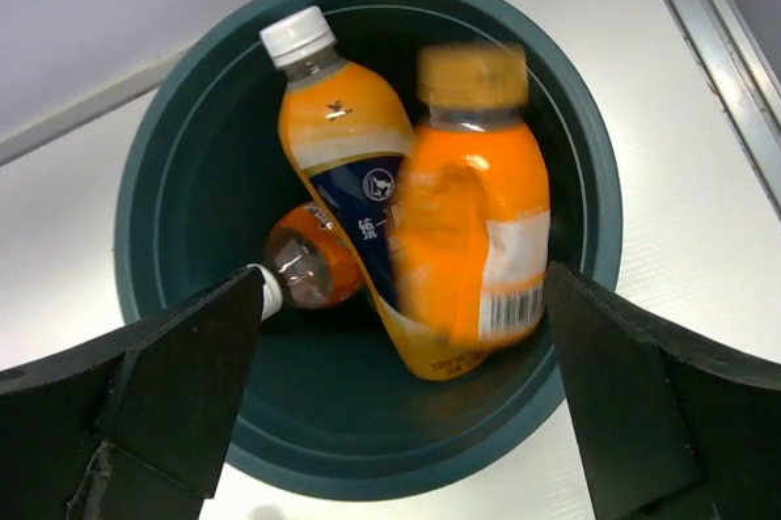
Input: how far is the hand from the bin at (x=159, y=168) at the finger tips
(in inches) Round it. Spell it out.
Output: Seven inches
Input: The blurred orange bottle at (x=475, y=201) - right of the hand or not?
Output: Yes
Input: Along the gripper's forward direction, how far do the fingertips have left to the blue-labelled orange bottle at (x=338, y=143)? (in inches) Round it. Spell it out.
Output: Four inches
Input: Is the gripper going to be short of the blurred orange bottle at (x=475, y=201) even after moving 6 inches in the direction it points?
Output: No
Input: Is the blue-labelled orange bottle at (x=338, y=143) to the gripper's left or to its right?
Output: Left
